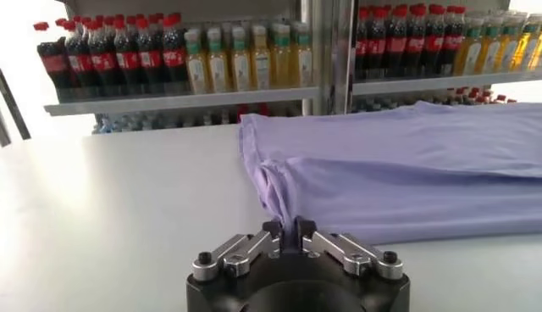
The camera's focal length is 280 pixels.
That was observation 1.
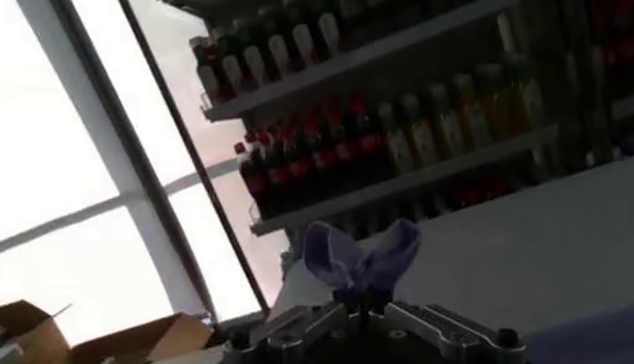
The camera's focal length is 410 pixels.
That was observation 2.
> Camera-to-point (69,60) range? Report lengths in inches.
From the viewpoint of this photo, point (69,60) is 74.3 inches away.
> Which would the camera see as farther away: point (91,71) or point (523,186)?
Comparing point (523,186) and point (91,71), the more distant object is point (91,71).
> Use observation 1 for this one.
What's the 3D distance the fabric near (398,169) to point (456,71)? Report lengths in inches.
A straight line from the fabric near (398,169) to point (456,71) would be 39.8 inches long.
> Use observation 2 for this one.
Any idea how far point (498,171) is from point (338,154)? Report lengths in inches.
The direct distance between point (498,171) and point (338,154) works out to 21.2 inches.
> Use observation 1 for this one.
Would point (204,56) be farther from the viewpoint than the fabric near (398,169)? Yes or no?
yes
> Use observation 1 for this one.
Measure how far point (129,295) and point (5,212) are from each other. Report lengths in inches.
Point (129,295) and point (5,212) are 7.4 inches apart.
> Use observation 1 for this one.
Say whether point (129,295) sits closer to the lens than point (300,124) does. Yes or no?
yes
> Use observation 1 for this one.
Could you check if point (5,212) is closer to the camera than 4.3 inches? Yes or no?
no
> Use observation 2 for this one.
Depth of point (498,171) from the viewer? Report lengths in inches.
Judging by eye, point (498,171) is 49.9 inches from the camera.
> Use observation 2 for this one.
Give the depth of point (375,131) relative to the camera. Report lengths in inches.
The distance between the lens and point (375,131) is 43.9 inches.
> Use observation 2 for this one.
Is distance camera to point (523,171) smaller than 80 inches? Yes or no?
yes
